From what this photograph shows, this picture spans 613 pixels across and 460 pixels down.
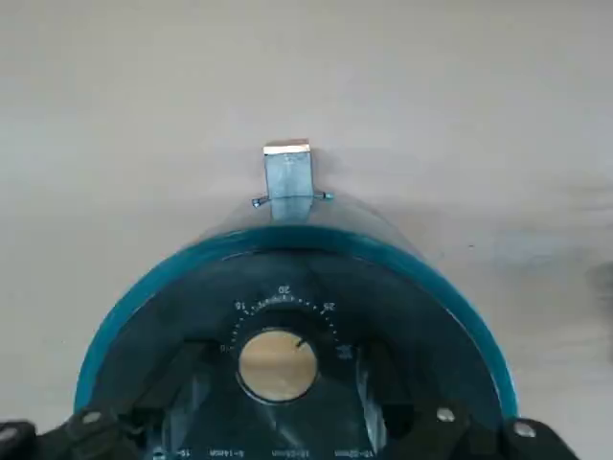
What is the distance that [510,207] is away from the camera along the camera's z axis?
40.8 cm

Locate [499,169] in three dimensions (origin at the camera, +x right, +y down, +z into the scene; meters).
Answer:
(0.208, -0.071, 0.402)

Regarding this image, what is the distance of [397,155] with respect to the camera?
404 mm

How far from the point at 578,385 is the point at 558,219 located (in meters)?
0.20

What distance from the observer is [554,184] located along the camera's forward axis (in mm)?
403

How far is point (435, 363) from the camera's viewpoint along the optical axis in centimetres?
16.3

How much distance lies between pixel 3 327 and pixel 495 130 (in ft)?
2.03

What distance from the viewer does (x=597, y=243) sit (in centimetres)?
41.1

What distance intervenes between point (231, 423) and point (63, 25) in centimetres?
44.6

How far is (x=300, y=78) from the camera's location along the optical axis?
395mm

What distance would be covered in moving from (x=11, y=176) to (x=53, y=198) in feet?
0.17

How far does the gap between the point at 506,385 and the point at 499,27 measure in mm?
373

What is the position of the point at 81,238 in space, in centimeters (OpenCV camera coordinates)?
(-26.5, 0.5, 42.8)

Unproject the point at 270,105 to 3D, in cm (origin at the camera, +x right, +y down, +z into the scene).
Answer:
(-4.2, -13.9, 40.0)

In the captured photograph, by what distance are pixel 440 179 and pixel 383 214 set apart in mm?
72

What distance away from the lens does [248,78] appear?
396 millimetres

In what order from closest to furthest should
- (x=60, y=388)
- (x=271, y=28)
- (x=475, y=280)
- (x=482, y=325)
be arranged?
(x=482, y=325)
(x=271, y=28)
(x=475, y=280)
(x=60, y=388)

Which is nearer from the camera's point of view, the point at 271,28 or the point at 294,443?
the point at 294,443

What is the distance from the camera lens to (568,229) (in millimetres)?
410

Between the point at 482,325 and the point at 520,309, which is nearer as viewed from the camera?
the point at 482,325

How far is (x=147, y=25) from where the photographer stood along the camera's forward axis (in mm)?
391

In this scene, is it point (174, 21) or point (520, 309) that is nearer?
point (174, 21)

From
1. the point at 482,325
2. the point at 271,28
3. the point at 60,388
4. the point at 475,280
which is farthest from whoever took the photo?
the point at 60,388
